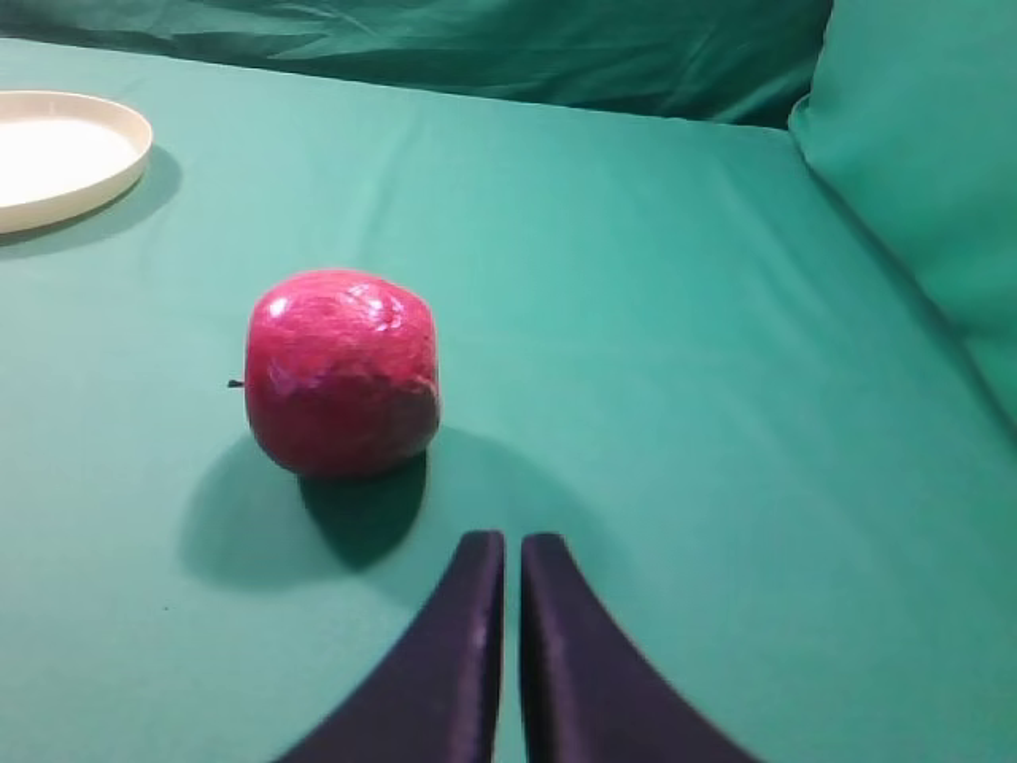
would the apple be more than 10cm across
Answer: no
